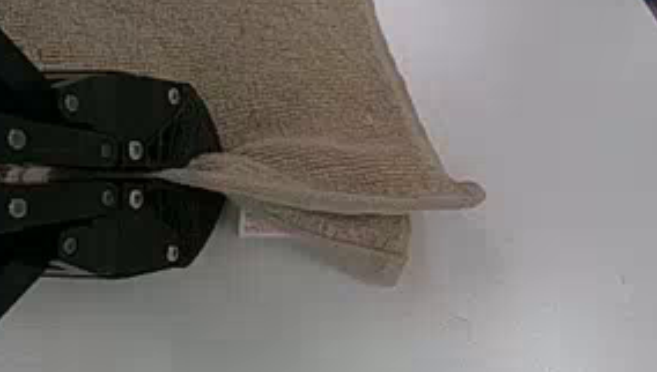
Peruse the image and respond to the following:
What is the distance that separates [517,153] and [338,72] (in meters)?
0.103

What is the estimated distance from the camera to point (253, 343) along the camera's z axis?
192 millimetres

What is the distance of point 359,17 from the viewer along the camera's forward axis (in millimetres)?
264

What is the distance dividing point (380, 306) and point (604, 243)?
131 millimetres

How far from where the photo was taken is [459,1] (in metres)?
0.294

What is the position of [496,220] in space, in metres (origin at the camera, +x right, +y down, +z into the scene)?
(0.082, 0.017, 0.238)

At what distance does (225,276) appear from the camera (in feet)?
0.652

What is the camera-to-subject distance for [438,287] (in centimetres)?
21.7

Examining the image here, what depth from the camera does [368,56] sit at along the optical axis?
0.256 meters

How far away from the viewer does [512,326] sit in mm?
218

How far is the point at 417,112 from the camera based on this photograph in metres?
0.253

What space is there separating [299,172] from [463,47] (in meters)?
0.130

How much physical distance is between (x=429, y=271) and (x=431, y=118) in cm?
8.0

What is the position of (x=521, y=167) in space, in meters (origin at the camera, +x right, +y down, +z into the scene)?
(0.102, -0.010, 0.255)

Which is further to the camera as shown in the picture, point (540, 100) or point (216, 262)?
point (540, 100)

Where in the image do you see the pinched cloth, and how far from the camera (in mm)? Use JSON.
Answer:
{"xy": [343, 186], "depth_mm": 220}

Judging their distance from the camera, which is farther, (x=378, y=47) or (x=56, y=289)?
(x=378, y=47)

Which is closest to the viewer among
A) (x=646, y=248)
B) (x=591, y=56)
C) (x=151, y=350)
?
(x=151, y=350)
